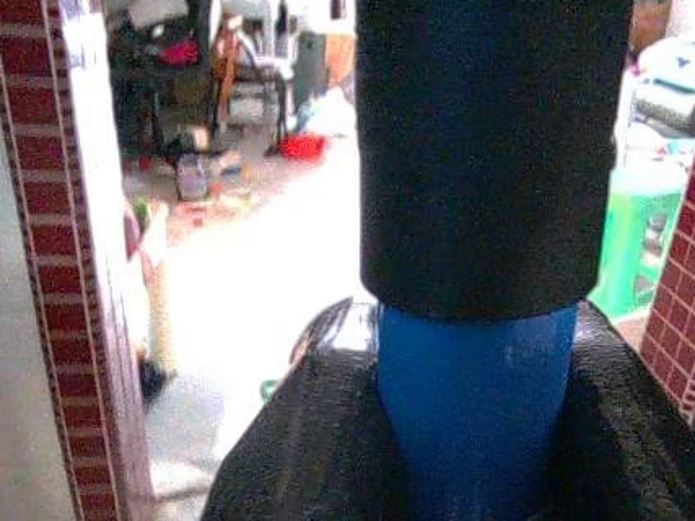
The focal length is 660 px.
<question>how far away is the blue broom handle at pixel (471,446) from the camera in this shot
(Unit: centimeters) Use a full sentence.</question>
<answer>Seen from the camera, the blue broom handle at pixel (471,446) lies at a depth of 6.5 centimeters.</answer>
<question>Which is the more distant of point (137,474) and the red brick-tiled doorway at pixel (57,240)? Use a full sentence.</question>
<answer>From the camera's viewpoint, the farther of point (137,474) and the red brick-tiled doorway at pixel (57,240) is point (137,474).</answer>
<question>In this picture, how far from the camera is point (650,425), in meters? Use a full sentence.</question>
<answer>Seen from the camera, point (650,425) lies at a depth of 0.062 meters.</answer>
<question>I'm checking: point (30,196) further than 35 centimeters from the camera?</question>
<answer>yes</answer>
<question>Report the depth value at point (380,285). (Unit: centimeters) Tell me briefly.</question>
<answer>The distance from the camera to point (380,285) is 6.5 centimeters.</answer>
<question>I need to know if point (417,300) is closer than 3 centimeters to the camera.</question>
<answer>no</answer>
